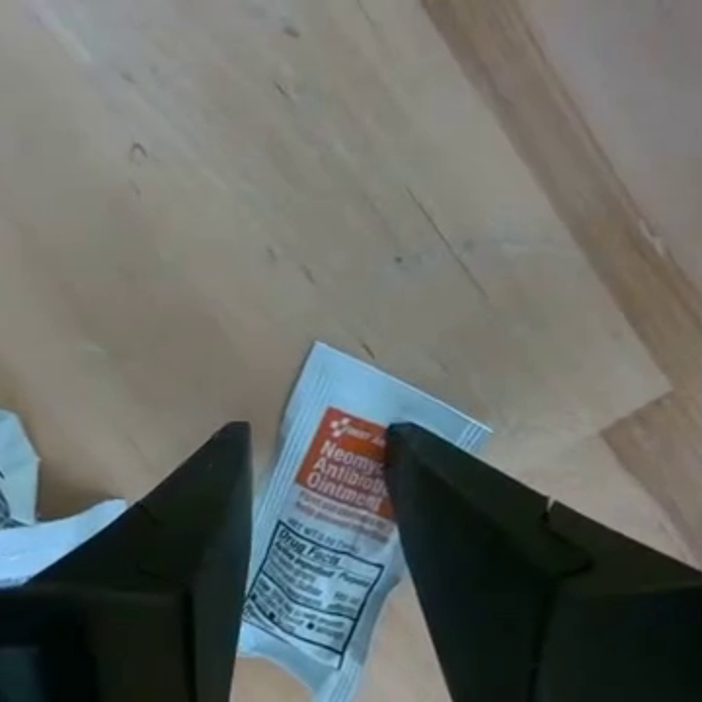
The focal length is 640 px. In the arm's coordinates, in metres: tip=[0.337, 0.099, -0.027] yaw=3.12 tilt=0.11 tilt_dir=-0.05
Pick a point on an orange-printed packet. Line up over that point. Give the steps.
Orange-printed packet: pixel (320, 420)
Going straight down, the gripper lands at: (339, 458)
Gap right in the image ≈ -0.003 m
Gap up in the image ≈ 0.017 m
Image right, in the arm's axes = (cos(yaw), sin(yaw)) = (cos(3.12), sin(3.12)) = (-1.000, 0.022)
Image up, in the arm's axes = (-sin(yaw), cos(yaw)) = (-0.022, -1.000)
Move = gap right × image right + gap up × image up = -0.003 × (-1.000, 0.022) + 0.017 × (-0.022, -1.000) = (0.003, -0.017) m
Target = tip + move = (0.337, 0.099) + (0.003, -0.017) = (0.340, 0.082) m
Length of the move = √(0.003² + (-0.017)²) = 0.017 m
Lined up before the move (within 0.02 m)? 0.017 < 0.02, so yes
